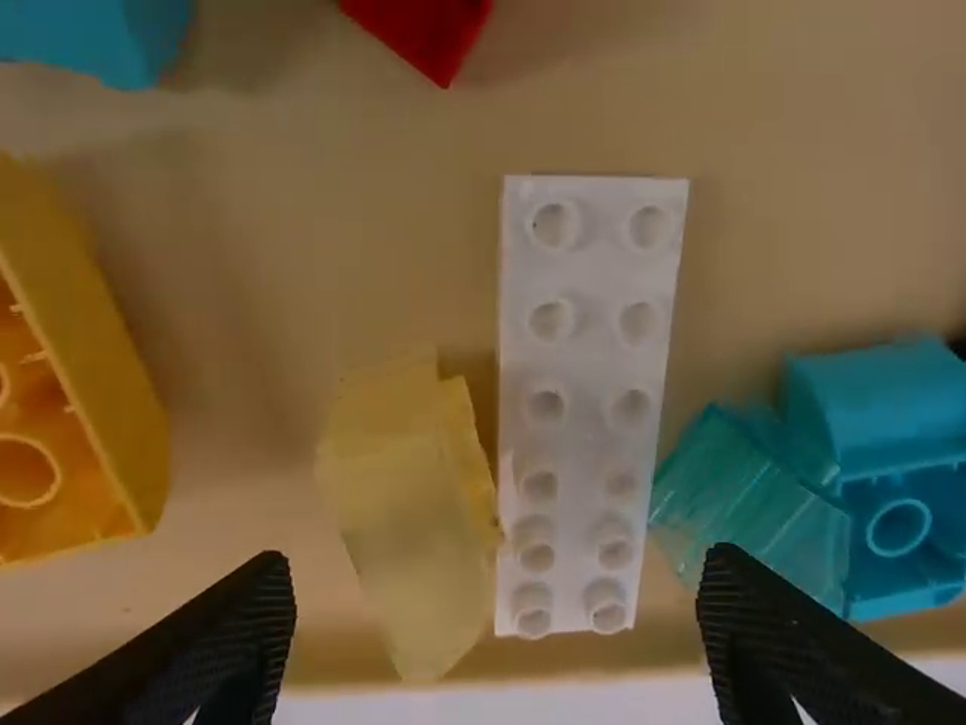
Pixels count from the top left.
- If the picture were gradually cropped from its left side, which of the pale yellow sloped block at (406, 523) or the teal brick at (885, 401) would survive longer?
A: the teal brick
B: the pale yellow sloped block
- A
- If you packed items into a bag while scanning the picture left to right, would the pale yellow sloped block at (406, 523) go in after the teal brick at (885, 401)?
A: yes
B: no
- B
